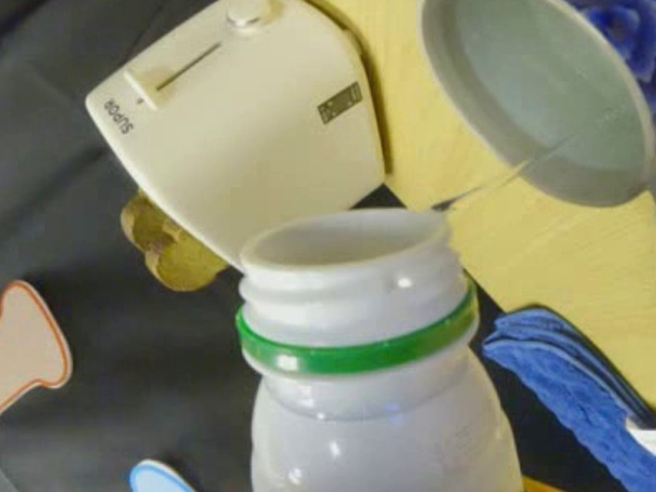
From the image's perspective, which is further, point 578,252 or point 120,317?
point 120,317

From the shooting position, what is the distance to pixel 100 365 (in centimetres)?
52.7

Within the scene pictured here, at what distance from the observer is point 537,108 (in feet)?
0.376

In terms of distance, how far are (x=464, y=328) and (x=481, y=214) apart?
31.3cm

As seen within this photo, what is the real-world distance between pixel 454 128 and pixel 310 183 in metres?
0.127

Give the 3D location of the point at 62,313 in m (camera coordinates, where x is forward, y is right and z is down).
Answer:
(0.540, -0.302, 0.083)

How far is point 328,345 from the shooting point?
80 mm

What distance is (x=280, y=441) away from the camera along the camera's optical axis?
8.9 cm

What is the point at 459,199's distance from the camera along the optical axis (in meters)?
0.390

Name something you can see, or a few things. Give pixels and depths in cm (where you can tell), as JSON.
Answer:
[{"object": "tipped water bottle", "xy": [386, 487]}, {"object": "open teapot", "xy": [605, 47], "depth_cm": 7.2}]

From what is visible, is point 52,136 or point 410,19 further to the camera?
point 52,136

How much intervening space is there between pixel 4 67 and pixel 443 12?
0.507 meters

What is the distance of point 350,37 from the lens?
0.306 m

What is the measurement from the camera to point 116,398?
1.695 feet

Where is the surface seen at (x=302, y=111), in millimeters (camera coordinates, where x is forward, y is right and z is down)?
(315, -17, -93)

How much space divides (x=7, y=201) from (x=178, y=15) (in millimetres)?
279

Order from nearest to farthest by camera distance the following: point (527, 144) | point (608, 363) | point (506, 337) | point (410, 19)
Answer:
point (527, 144) < point (410, 19) < point (608, 363) < point (506, 337)

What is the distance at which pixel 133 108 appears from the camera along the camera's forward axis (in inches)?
11.64
